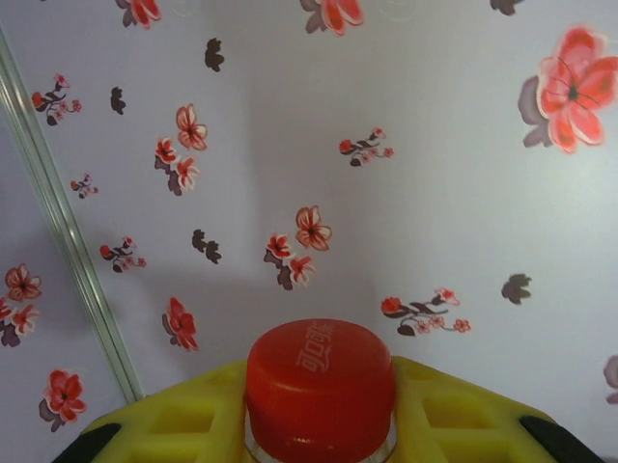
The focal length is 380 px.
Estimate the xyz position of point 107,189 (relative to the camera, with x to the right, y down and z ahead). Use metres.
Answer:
(-0.372, -0.078, 0.681)

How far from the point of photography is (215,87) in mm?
532

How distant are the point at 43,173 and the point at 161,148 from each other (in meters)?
0.286

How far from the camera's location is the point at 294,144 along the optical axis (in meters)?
0.517

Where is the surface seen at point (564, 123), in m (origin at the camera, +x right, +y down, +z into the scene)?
(0.264, -0.113, 0.389)

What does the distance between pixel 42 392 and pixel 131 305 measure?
21.6 cm

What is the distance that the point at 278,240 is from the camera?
0.581 m

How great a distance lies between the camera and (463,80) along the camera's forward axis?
41.4 centimetres

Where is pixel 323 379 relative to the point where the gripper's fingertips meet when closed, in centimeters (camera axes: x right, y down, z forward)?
(0.0, -0.8, -2.1)

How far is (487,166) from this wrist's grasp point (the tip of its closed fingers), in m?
0.411

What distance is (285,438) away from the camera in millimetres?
59

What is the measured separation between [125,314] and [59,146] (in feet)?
1.174

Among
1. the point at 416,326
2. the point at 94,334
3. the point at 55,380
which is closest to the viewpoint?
the point at 416,326

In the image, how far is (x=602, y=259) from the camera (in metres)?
0.417

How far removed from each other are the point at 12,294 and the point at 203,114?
0.486 meters

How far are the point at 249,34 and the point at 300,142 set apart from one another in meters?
0.153

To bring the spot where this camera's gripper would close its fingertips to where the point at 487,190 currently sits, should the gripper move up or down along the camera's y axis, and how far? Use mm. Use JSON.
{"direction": "up", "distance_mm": 86}

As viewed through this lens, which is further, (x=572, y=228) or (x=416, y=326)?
(x=416, y=326)

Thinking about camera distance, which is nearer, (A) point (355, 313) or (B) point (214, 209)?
(A) point (355, 313)

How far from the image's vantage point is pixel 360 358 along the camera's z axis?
7.9 cm

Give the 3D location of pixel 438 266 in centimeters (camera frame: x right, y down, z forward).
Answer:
(16.8, 4.6, 49.5)

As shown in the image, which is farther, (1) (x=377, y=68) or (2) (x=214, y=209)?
(2) (x=214, y=209)

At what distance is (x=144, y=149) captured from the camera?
2.027 ft

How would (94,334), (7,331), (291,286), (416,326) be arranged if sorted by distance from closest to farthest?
(416,326) → (291,286) → (7,331) → (94,334)

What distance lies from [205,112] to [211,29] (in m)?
0.111

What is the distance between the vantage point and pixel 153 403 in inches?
2.73

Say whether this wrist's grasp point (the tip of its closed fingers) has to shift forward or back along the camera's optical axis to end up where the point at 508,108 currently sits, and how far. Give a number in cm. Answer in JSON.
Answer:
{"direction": "forward", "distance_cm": 31.2}
